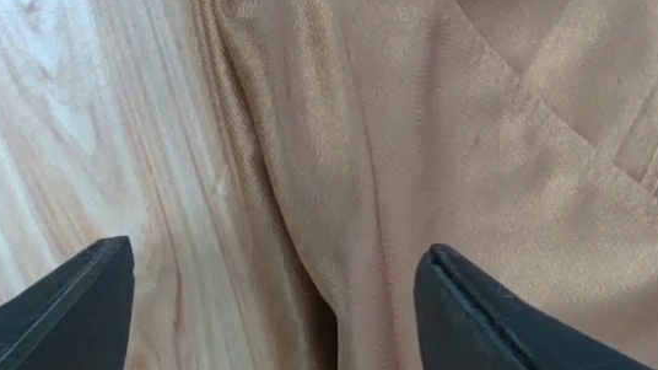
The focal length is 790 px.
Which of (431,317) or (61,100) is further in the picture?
(61,100)

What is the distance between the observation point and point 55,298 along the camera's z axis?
0.111 metres

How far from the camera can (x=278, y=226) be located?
196mm

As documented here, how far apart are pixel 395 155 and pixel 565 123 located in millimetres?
51

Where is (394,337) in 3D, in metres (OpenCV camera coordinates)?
(0.016, 0.039, 0.205)

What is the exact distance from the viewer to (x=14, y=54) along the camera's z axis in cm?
17.4

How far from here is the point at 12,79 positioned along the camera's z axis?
0.570ft

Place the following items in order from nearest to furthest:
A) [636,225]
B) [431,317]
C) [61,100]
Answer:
[431,317] < [61,100] < [636,225]

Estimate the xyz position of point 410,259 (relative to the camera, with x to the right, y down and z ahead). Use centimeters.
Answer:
(2.1, 1.9, 20.5)

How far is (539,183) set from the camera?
0.715ft

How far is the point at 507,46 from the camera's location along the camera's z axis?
0.214m

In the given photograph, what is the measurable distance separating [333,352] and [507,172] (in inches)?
2.61

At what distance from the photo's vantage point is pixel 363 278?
19.6 centimetres

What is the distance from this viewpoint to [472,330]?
106 millimetres

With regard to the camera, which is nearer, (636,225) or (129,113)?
(129,113)

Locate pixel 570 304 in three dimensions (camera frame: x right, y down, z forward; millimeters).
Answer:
(66, 33, 222)

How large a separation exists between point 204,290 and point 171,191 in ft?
0.084

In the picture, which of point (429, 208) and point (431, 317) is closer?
point (431, 317)

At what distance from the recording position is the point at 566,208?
221 mm

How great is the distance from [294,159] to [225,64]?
2.8 cm

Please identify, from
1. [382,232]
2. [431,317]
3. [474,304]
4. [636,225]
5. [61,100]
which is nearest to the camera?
[474,304]

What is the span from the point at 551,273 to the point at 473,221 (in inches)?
1.10

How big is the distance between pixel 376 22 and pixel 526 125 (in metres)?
0.050
